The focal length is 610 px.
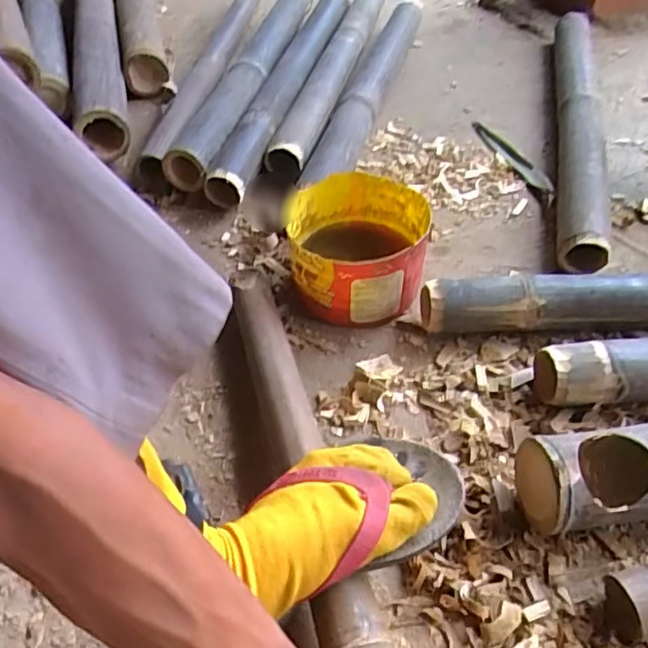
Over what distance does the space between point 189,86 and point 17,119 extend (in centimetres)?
69.2

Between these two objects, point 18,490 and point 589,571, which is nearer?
point 18,490

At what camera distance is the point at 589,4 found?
0.963m

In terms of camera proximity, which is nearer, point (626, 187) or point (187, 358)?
point (187, 358)

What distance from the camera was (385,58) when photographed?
0.882 meters

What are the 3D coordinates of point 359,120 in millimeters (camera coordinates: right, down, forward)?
(44, -253, 756)

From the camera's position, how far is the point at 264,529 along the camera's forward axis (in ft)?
1.311

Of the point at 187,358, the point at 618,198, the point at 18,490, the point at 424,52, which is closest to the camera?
the point at 18,490

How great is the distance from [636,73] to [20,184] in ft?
2.940

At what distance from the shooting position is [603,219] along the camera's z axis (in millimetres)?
667

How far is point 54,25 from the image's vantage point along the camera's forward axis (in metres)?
1.227

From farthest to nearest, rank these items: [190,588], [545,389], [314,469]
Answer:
[545,389] > [314,469] > [190,588]

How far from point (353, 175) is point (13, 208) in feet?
1.510

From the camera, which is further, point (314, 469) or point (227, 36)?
point (227, 36)

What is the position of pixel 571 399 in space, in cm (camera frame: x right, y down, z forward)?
(22.1, 6.8, 54.6)

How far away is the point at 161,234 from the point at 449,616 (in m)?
0.356

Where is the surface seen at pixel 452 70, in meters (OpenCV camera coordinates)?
(0.200, -0.395, 0.950)

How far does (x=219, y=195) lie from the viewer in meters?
0.780

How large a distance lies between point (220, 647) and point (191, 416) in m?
0.336

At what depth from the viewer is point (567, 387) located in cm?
53.8

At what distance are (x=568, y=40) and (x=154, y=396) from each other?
817mm

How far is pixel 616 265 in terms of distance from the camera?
693 mm

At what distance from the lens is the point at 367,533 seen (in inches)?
15.89
